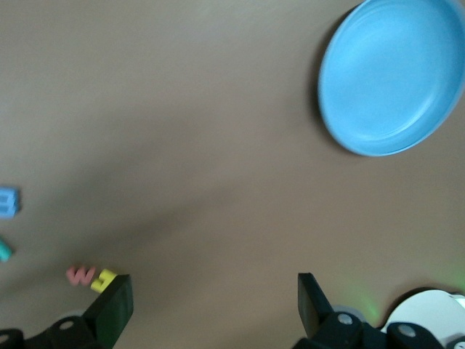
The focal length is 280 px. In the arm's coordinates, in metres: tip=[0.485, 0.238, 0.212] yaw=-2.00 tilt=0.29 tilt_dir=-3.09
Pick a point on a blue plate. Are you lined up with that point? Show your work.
Blue plate: at (391, 81)
Where the gripper would land: (201, 161)
Offset right in the picture ≈ 0.251 m
Offset up in the picture ≈ 0.096 m
Picture right, in the arm's axes = (cos(yaw), sin(yaw)) = (cos(-2.00), sin(-2.00)) = (-0.416, -0.909)
Picture up, in the arm's axes = (-sin(yaw), cos(yaw)) = (0.909, -0.416)
Move = offset right * picture right + offset up * picture up = 0.251 * (-0.416, -0.909) + 0.096 * (0.909, -0.416) = (-0.017, -0.268) m
Goal = tip + move = (0.485, 0.238) + (-0.017, -0.268) = (0.468, -0.030) m
Distance to move = sqrt((-0.017)^2 + (-0.268)^2) = 0.269 m
Lined up (within 0.02 m)? 0.269 >= 0.02, so no
